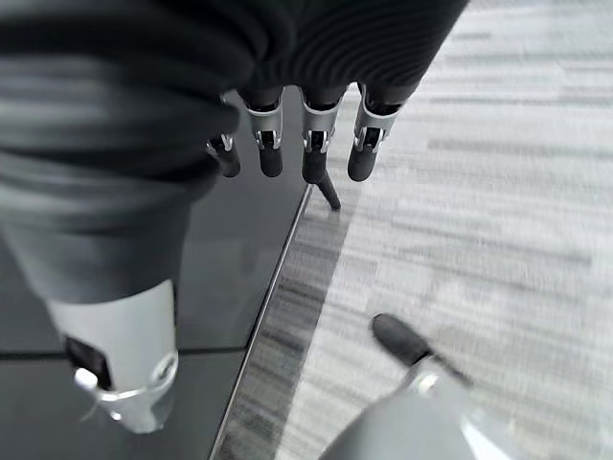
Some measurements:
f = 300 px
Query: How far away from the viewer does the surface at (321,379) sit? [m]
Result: 0.601
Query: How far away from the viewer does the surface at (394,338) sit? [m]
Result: 0.561
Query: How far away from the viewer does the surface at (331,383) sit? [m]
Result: 0.591
